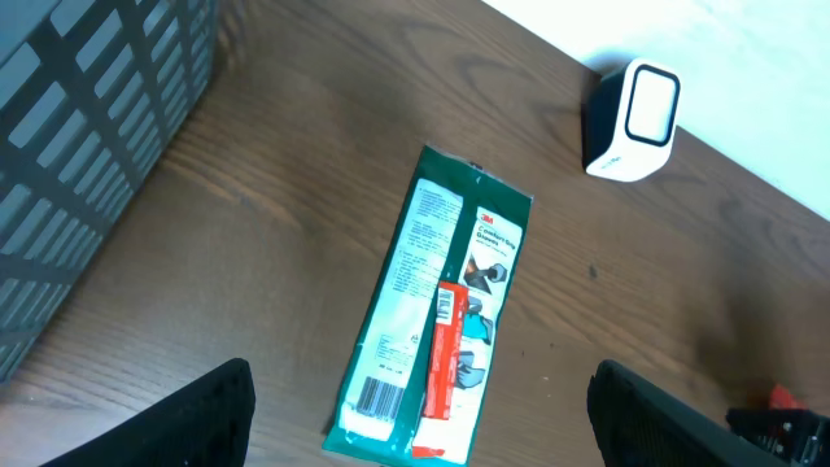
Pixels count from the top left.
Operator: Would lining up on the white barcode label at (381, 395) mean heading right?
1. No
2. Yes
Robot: 1
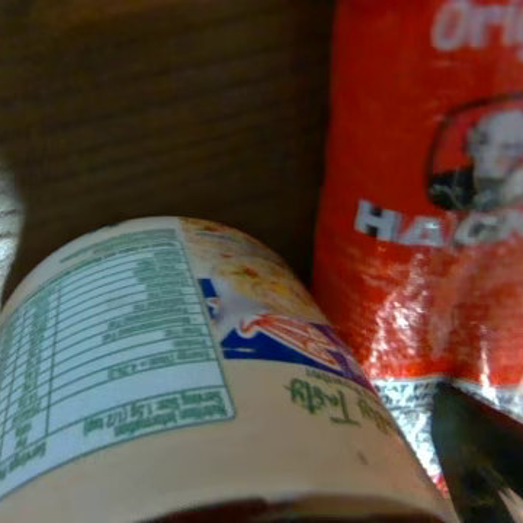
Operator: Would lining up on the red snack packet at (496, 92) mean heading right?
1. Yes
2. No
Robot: 1
